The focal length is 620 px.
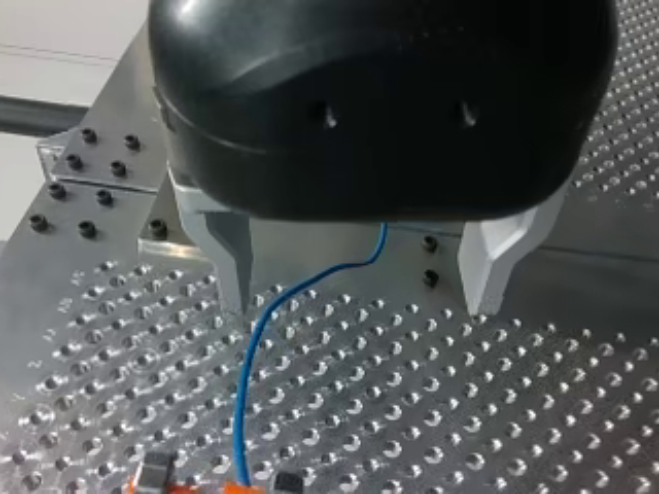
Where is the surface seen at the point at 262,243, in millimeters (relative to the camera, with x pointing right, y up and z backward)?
(-42, 2, -390)

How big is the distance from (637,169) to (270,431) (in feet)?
1.160

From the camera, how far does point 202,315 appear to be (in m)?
0.345

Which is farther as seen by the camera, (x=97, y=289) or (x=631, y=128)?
(x=631, y=128)

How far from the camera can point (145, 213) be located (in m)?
0.398

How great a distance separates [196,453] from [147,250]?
0.138 meters

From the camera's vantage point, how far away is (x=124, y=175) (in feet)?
1.380

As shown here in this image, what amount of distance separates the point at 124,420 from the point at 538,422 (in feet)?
0.678

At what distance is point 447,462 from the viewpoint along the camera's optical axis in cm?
30.0

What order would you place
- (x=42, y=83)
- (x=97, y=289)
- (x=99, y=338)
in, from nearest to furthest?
(x=99, y=338) < (x=97, y=289) < (x=42, y=83)

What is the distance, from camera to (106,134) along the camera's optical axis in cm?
44.9

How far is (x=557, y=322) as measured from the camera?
36.9cm

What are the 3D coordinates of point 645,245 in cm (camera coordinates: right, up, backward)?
(21.0, 0.0, -42.4)

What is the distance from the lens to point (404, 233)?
1.340ft

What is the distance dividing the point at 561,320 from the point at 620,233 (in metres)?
0.099

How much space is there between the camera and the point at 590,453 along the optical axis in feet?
1.019

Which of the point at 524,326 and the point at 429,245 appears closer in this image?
the point at 524,326

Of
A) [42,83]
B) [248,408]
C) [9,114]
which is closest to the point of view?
[248,408]

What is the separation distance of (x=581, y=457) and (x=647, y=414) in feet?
0.165

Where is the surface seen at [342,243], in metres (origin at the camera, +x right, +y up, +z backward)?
(0.008, 0.002, -0.397)

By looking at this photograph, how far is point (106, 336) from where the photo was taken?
33.0cm

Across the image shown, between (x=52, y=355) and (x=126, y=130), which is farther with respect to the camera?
(x=126, y=130)

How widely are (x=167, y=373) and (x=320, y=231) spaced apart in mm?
137
